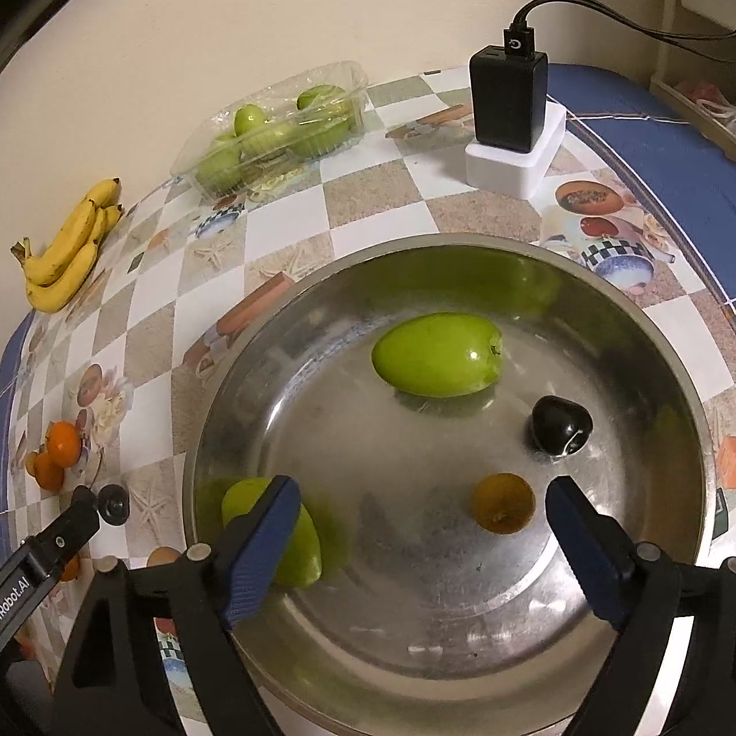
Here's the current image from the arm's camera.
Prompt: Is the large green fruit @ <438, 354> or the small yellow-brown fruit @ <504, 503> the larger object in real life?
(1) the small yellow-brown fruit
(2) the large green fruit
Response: 2

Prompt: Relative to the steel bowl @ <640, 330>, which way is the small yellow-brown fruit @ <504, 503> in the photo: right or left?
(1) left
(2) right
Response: 1

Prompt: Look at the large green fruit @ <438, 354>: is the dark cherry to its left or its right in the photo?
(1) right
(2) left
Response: 1

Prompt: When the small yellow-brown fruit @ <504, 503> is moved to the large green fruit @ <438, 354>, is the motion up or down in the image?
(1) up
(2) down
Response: 1

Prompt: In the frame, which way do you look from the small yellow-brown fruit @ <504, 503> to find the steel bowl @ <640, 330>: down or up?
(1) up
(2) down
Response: 1

